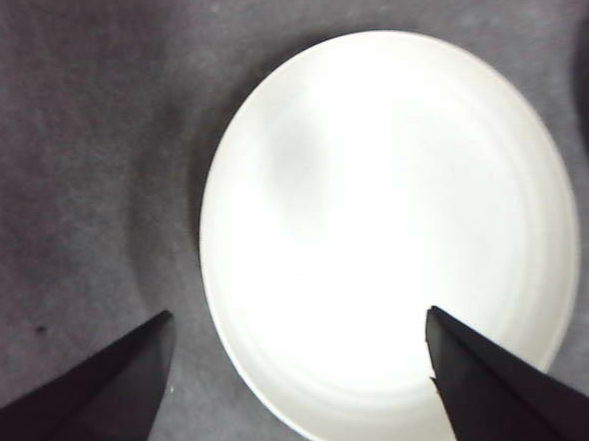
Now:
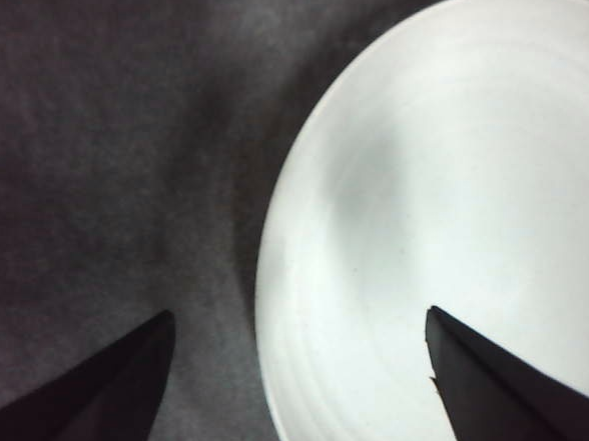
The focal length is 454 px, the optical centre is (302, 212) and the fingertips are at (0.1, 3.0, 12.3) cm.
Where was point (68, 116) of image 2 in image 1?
[69, 125]
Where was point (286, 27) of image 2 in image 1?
[222, 63]
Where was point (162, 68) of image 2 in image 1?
[134, 92]
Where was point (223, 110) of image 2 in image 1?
[178, 120]
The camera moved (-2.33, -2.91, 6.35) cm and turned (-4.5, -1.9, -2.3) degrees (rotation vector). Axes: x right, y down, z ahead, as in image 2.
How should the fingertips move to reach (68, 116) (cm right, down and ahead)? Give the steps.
In image 1: (69, 125)
Lens distortion: small
Corrected for the turn = (69, 125) rotated by (4.5, 1.9, 2.3) degrees = (88, 80)
Shift in y = 80 − 116 = -36 px
Pixels from centre = 80 − 212 = -132 px
Depth = (focal length × move down − pixels from centre × move ahead) ÷ shift = (454 × (-2.91) − (-132) × 6.35) ÷ (-36) = (-1321.14 − (-838.2)) ÷ (-36) = -482.94 ÷ (-36) = 13.4 cm
Right of the camera = (x − centre x) × depth ÷ focal length = (68 − 302) × 13.4 ÷ 454 = -6.9 cm
Down from the camera = (y − centre y) × depth ÷ focal length = (116 − 212) × 13.4 ÷ 454 = -2.8 cm
From the fingertips = (right, down, depth) − fingertips = (-6.9, -2.8, 13.4) − (0.1, 3.0, 12.3) = (-7.0, -5.8, 1.1) cm
Between the fingers? no
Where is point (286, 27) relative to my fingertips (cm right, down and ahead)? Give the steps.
In image 1: (222, 63)
Lens distortion: small
Corrected for the turn = (222, 63) rotated by (4.5, 1.9, 2.3) degrees = (242, 20)
Shift in x = 242 − 286 = -44 px
Pixels from centre = 242 − 302 = -60 px
Depth = (focal length × move right − pixels from centre × move ahead) ÷ shift = (454 × (-2.33) − (-60) × 6.35) ÷ (-44) = (-1057.82 − (-381)) ÷ (-44) = -676.82 ÷ (-44) = 15.4 cm
Right of the camera = (x − centre x) × depth ÷ focal length = (286 − 302) × 15.4 ÷ 454 = -0.5 cm
Down from the camera = (y − centre y) × depth ÷ focal length = (27 − 212) × 15.4 ÷ 454 = -6.3 cm
From the fingertips = (right, down, depth) − fingertips = (-0.5, -6.3, 15.4) − (0.1, 3.0, 12.3) = (-0.6, -9.3, 3.1) cm
Between the fingers? no
